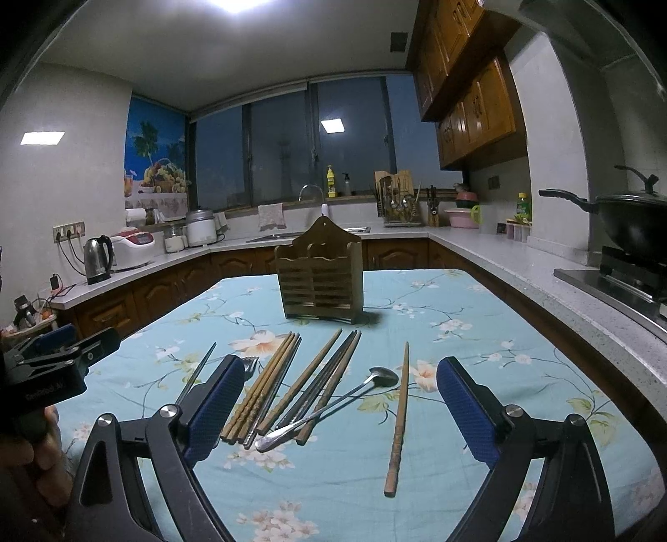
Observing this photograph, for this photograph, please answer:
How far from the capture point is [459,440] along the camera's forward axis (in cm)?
17.8

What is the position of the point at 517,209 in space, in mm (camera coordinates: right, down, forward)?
(937, -405, 1070)

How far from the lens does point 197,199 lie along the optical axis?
2.248m

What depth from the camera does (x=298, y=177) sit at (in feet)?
6.844

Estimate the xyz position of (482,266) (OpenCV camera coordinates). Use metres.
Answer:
(0.400, -0.054, 0.633)

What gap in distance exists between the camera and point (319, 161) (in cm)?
203.1

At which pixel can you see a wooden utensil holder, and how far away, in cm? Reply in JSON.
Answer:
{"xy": [321, 280], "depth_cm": 44.3}

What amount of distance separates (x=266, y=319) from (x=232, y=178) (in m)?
2.195

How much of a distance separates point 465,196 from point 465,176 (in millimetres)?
451

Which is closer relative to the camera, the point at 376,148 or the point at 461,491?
the point at 461,491

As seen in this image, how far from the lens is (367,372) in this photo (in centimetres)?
30.0

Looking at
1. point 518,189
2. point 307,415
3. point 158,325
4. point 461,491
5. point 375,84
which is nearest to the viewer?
point 461,491

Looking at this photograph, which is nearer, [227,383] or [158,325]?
[227,383]

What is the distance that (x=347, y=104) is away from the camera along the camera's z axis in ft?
6.146

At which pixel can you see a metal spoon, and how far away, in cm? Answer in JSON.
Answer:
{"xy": [382, 377], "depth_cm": 28.5}

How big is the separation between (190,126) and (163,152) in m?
0.532

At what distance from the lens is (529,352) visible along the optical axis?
276mm

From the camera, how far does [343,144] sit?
6.478 feet

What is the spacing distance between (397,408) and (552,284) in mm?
401
